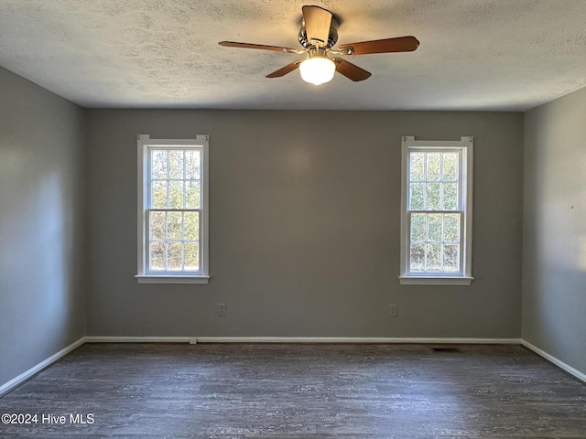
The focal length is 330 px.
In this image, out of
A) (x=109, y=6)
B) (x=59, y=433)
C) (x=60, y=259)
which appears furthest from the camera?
(x=60, y=259)

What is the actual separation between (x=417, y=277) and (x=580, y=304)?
1.37 meters

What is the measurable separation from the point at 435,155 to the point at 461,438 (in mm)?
2679

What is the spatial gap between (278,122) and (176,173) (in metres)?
1.28

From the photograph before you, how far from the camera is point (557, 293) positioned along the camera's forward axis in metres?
3.12

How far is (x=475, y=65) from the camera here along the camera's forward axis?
242 centimetres

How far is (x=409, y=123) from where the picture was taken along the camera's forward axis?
140 inches

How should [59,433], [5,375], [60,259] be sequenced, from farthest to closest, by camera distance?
1. [60,259]
2. [5,375]
3. [59,433]

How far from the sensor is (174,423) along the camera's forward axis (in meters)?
2.20

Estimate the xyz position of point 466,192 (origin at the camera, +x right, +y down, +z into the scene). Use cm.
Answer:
(190, -30, 357)

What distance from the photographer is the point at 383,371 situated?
295 cm

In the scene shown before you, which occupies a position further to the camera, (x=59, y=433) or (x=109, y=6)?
(x=59, y=433)

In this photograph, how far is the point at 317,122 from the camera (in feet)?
11.7

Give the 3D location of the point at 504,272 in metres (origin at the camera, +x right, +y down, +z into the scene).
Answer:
(2.33, 0.58, 3.59)

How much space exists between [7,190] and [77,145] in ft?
3.24

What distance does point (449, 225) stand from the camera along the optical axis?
3.64 m

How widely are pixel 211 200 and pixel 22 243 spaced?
1.66 m

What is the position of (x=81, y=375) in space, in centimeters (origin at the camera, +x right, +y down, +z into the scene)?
(-186, 137, 286)

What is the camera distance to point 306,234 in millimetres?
3574

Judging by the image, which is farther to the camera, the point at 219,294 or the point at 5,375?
the point at 219,294

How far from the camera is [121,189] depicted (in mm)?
3570

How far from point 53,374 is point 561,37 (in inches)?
181

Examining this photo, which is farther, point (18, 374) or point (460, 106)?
point (460, 106)
